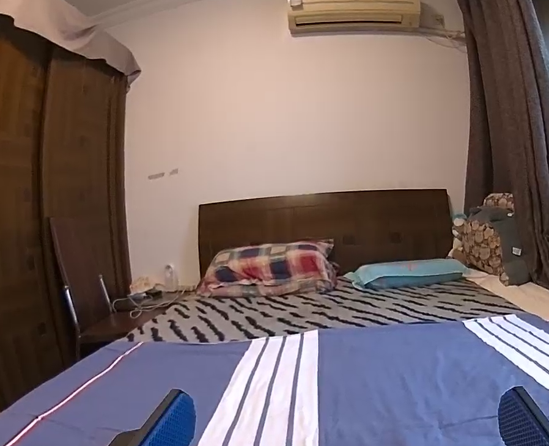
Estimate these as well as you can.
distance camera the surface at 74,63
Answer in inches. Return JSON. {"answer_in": 71.3}
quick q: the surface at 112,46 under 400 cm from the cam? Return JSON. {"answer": true}
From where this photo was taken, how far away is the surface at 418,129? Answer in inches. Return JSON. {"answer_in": 82.4}
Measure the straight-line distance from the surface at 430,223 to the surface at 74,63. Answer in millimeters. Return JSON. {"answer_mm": 2258}
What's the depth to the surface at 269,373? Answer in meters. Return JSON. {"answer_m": 0.803}
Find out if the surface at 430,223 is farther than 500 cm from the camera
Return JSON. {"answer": false}
